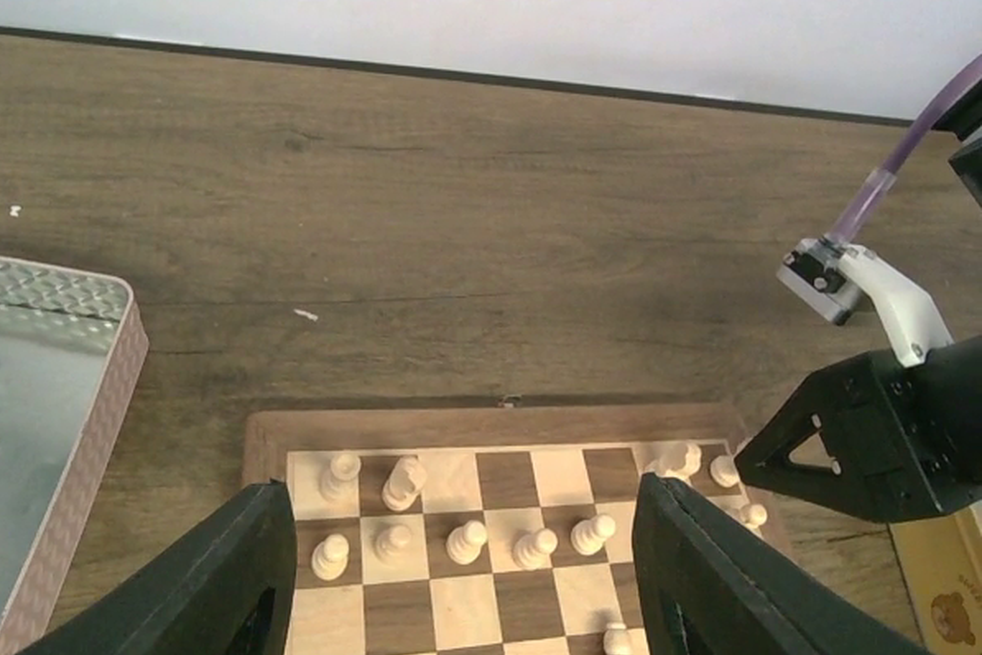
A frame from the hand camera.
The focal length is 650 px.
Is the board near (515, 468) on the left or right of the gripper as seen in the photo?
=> Right
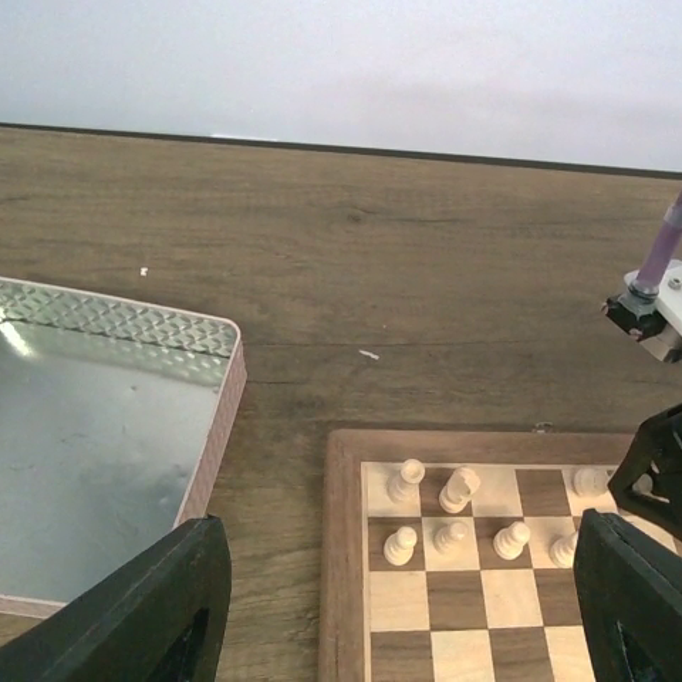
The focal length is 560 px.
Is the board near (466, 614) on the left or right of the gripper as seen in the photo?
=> Right
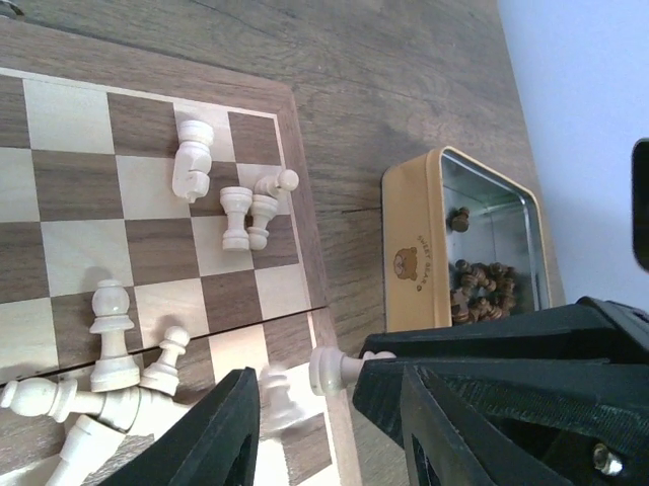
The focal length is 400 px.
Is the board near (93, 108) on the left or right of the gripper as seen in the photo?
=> Left
